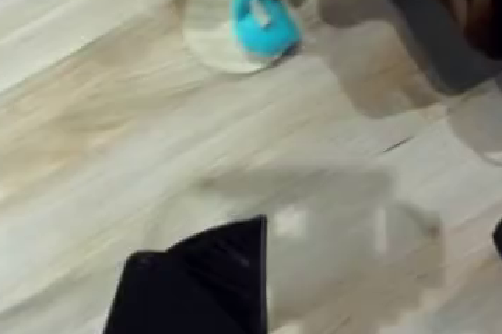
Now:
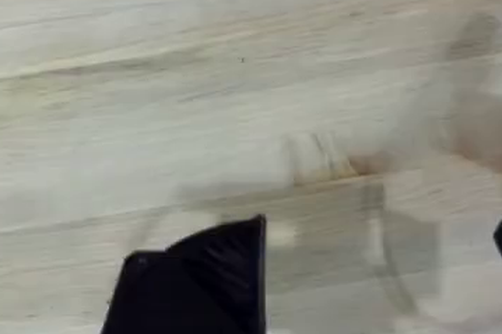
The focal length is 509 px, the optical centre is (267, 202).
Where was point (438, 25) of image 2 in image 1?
[289, 165]
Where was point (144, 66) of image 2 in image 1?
[31, 309]
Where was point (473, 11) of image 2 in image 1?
[316, 139]
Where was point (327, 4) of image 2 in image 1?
[180, 184]
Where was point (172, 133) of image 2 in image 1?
out of view
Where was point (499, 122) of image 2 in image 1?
[379, 233]
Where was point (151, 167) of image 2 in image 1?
out of view
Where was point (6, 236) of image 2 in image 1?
out of view
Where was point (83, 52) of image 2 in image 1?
out of view
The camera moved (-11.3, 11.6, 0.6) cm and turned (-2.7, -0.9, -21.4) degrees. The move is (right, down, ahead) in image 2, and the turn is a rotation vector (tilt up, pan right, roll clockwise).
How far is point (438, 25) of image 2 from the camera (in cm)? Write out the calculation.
Same point in image 1: (289, 165)
Lens distortion: small
Without the rotation = (289, 165) rotated by (2.7, 0.9, 21.4) degrees = (313, 153)
Parallax in y = 153 - 25 = 128 px
Pixels from centre = 153 - 202 = -49 px
Depth = (focal length * move down - pixels from centre * move ahead) / parallax = (509 * 11.6 - (-49) * 0.6) / 128 = (5904.4 - (-29.4)) / 128 = 5933.8 / 128 = 46.4 cm
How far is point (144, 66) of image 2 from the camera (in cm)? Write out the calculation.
Same point in image 1: (31, 309)
Lens distortion: small
Without the rotation = (31, 309) rotated by (2.7, 0.9, 21.4) degrees = (24, 194)
Parallax in y = 194 - 66 = 128 px
Pixels from centre = 194 - 202 = -8 px
Depth = (focal length * move down - pixels from centre * move ahead) / parallax = (509 * 11.6 - (-8) * 0.6) / 128 = (5904.4 - (-4.8)) / 128 = 5909.2 / 128 = 46.2 cm
